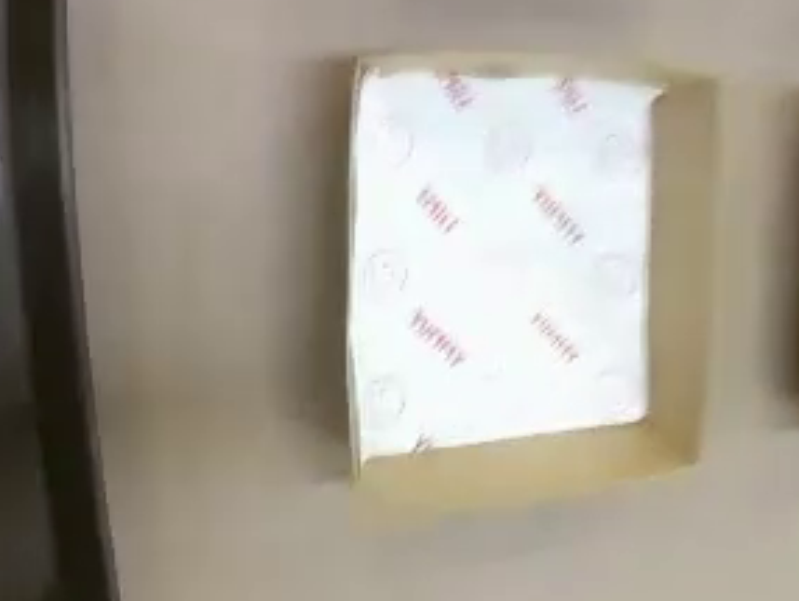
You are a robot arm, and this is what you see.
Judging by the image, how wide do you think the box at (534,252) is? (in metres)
about 0.128 metres
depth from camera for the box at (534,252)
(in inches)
about 13.8 inches
